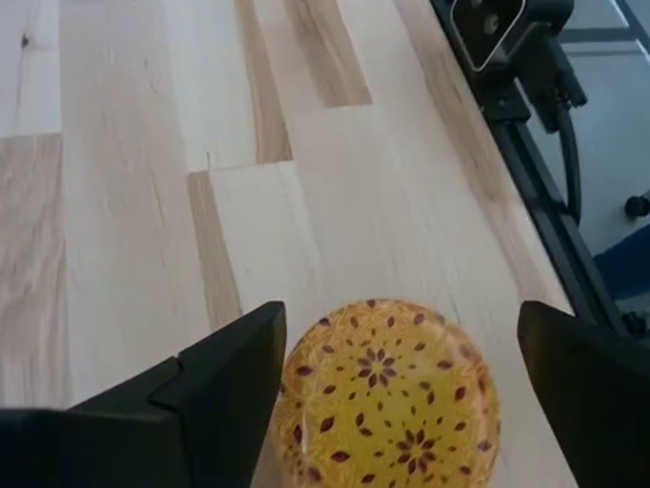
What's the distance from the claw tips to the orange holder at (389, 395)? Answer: Approximately 0.8 in.
